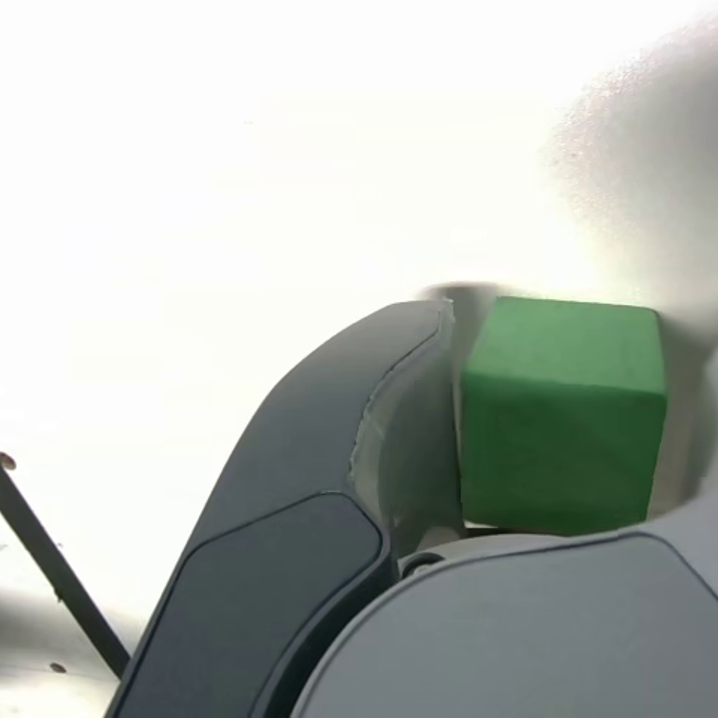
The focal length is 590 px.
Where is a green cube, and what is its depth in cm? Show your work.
Location: (564, 410)
Edge pixels: (456, 416), (668, 399)
Span in the image = √((668 − 456)² + (416 − 399)²) = 213 px
True span ≈ 4.1 cm
Depth = focal length × true span / span in the image = 590 × 4.1 / 213 = 11.4 cm
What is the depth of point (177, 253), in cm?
16.7
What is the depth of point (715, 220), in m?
0.128
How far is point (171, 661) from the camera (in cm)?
5.9
